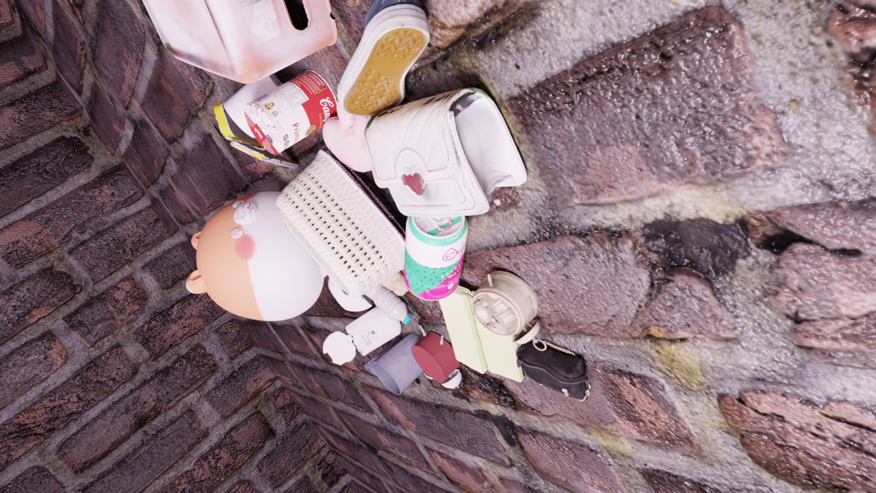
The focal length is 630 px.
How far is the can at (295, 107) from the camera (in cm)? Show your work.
Edge pixels: (253, 135), (329, 86)
Actual size ≈ 14.0 cm
Size in the image = sqrt((329 - 253)^2 + (135 - 86)^2) = 90 px
Distance = focal length * actual size / size in the image = 630 * 14.0 / 90 = 98.0 cm
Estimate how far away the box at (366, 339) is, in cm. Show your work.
Edge pixels: (332, 362), (399, 321)
Actual size ≈ 16.5 cm
Size in the image = sqrt((399 - 332)^2 + (362 - 321)^2) = 79 px
Distance = focal length * actual size / size in the image = 630 * 16.5 / 79 = 131.6 cm
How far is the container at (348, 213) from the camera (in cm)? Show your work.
Edge pixels: (297, 175), (388, 279)
Actual size ≈ 23.2 cm
Size in the image = sqrt((388 - 297)^2 + (279 - 175)^2) = 138 px
Distance = focal length * actual size / size in the image = 630 * 23.2 / 138 = 105.9 cm
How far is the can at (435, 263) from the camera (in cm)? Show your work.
Edge pixels: (435, 218), (435, 300)
Actual size ≈ 12.3 cm
Size in the image = 300 - 218 = 82 px
Distance = focal length * actual size / size in the image = 630 * 12.3 / 82 = 94.5 cm
